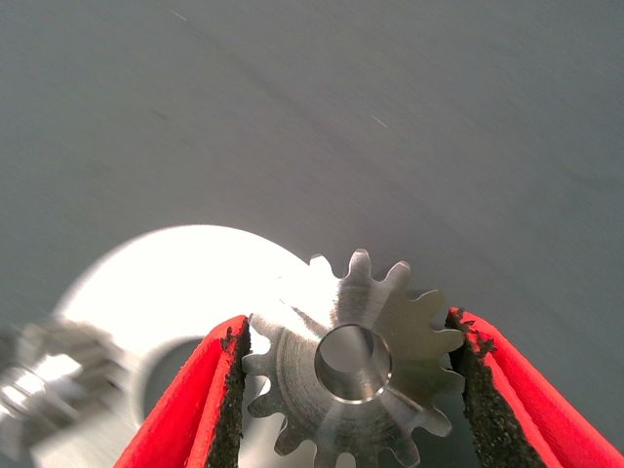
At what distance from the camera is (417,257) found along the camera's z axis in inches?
6.47

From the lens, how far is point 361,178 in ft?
0.559

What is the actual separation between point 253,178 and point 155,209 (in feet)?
0.149

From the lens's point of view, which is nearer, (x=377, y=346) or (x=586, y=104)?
(x=377, y=346)

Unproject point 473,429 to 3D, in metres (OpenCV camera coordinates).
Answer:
(0.034, 0.044, 0.081)

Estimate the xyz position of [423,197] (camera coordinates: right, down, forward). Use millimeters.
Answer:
(48, -14, 169)

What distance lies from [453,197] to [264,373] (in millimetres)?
124

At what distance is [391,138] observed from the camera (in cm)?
17.3

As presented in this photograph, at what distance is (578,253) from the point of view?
0.160 metres

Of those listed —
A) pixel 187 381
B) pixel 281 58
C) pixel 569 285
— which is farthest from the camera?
pixel 281 58

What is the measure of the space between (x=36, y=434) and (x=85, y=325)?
40mm

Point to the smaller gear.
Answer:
(355, 362)

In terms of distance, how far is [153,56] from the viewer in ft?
0.577

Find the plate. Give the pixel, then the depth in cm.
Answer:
(166,283), 15.5 cm

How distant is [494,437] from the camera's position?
7.0cm

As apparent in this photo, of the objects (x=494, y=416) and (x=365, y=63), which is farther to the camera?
(x=365, y=63)

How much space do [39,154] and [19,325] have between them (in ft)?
0.249

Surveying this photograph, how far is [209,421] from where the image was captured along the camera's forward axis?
6.4cm

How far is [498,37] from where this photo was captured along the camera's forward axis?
7.02 inches
